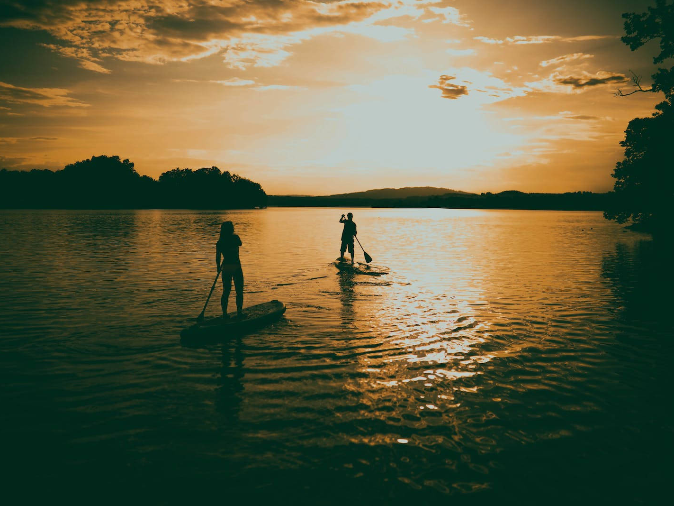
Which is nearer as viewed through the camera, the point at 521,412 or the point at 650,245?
the point at 521,412

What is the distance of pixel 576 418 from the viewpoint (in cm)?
624

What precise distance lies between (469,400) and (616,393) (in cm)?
256

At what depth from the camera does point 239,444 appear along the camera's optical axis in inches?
212

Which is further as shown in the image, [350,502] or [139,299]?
[139,299]

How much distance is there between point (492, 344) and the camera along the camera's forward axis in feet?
32.0

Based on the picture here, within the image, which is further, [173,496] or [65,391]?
[65,391]

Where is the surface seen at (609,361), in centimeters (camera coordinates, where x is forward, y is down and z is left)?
(865, 218, -548)

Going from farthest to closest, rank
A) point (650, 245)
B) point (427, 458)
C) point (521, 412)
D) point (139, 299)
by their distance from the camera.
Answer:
point (650, 245) > point (139, 299) > point (521, 412) > point (427, 458)

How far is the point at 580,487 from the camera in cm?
468

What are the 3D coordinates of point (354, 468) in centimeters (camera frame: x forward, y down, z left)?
(493, 247, -21)

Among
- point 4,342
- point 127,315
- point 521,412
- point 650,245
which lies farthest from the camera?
point 650,245

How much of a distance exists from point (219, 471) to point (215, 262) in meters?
19.9

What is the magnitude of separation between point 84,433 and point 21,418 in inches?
47.3

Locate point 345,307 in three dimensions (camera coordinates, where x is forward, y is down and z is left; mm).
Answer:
(13475, 1688, -282)

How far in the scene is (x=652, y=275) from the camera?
21018mm

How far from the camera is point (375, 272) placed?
20.8 metres

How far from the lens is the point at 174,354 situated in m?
8.86

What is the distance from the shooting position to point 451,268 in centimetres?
2270

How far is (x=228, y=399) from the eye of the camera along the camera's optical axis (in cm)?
671

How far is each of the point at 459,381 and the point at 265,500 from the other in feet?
14.1

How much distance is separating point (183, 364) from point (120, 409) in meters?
1.93

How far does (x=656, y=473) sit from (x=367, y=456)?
10.9 feet
